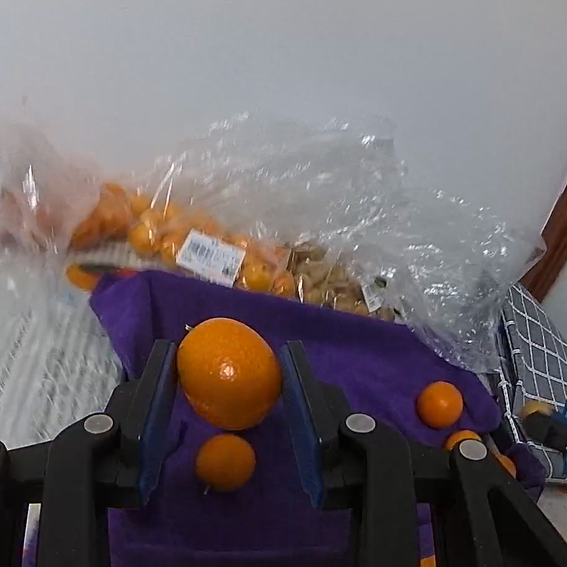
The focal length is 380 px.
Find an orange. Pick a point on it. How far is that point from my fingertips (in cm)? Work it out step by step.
Where the fingertips would meet: pixel (227, 353), depth ≈ 13.1 cm
Orange: pixel (230, 372), depth ≈ 10.9 cm
Forward = object depth - fingertip depth = 10.9 - 13.1 = -2.2 cm
Right of the fingertips ≈ 0.1 cm
Down from the fingertips ≈ 0.0 cm
Straight-line distance = √(forward² + right² + down²) = √((-2.2)² + 0.1² + 0.0²) = 2.2 cm
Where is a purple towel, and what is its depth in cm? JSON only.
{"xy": [358, 351], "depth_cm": 33.3}
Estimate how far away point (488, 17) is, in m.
0.365
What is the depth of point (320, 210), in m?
0.411
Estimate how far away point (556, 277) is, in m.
0.545
